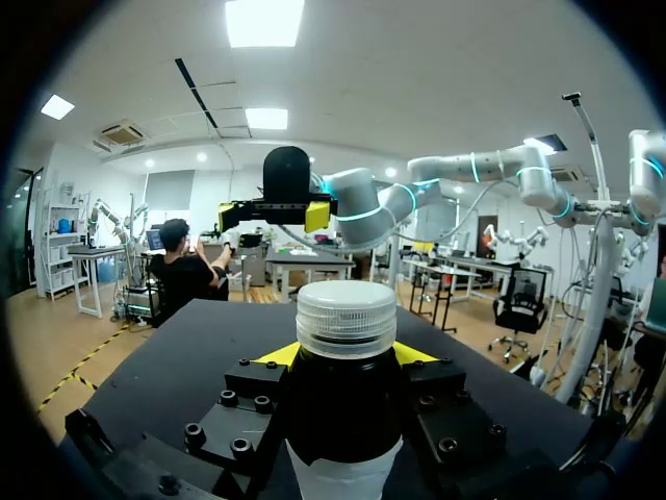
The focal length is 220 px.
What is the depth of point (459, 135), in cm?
252.5
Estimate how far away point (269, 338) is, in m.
0.457
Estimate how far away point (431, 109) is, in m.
2.085
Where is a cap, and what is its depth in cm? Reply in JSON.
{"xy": [344, 317], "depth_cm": 8.2}
